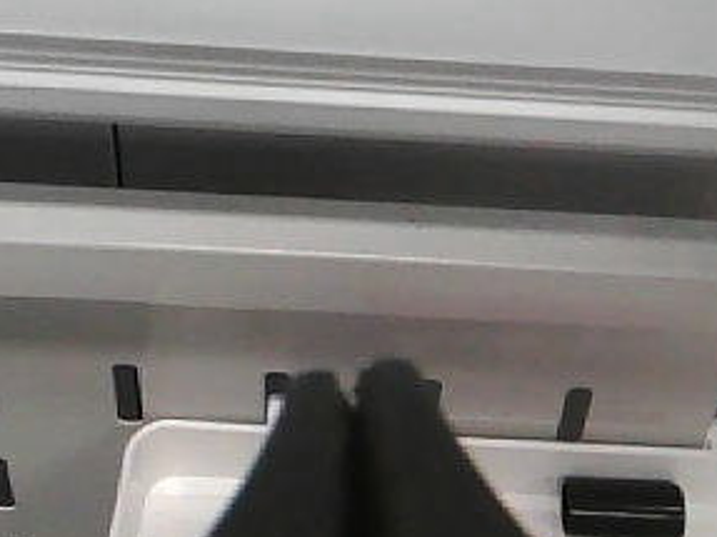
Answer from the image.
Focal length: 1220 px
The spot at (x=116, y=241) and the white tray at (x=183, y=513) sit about 0.11m from each other.
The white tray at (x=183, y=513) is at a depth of 0.39m.
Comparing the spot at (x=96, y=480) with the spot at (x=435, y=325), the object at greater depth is the spot at (x=96, y=480).
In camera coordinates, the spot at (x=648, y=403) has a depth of 0.37m.
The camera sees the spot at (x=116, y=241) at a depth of 0.31m.
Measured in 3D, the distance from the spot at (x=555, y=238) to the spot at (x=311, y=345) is 0.08m.
